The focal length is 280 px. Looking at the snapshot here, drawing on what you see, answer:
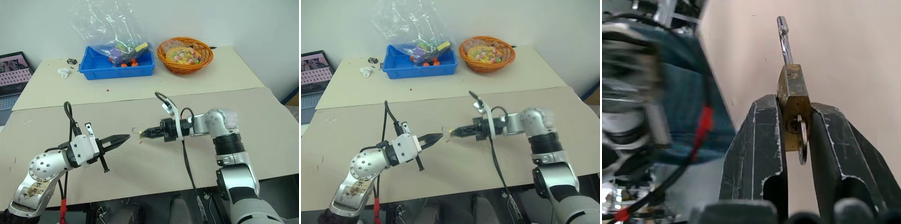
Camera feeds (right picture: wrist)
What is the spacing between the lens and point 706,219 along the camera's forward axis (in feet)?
0.191

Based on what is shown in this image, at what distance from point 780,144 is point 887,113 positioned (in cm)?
10.1

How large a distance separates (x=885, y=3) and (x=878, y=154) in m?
0.121

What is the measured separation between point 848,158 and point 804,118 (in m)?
0.026

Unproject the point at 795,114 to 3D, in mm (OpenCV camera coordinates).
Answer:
(14, 1, 89)

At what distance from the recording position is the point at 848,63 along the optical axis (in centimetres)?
17.4

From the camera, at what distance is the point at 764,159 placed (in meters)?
0.064

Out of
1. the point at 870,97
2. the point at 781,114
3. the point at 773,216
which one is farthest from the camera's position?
the point at 870,97

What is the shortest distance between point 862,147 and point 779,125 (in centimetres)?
2.2

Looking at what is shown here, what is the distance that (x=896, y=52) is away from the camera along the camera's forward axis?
0.466 feet

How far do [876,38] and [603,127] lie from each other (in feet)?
0.935

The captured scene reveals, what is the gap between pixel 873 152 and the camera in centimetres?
6.8

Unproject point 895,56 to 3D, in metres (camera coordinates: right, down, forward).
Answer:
(0.078, -0.030, 0.142)

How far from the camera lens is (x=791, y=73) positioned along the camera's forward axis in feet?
0.331

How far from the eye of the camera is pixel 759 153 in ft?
0.216

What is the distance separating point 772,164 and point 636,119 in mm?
287

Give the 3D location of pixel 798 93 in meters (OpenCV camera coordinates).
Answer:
(0.015, -0.006, 0.088)

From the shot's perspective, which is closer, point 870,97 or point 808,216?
point 808,216

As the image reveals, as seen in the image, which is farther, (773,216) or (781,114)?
(781,114)

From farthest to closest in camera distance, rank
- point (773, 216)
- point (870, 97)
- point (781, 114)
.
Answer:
point (870, 97), point (781, 114), point (773, 216)

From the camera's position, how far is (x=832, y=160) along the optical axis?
2.58 inches

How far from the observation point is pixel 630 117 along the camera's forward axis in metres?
0.306
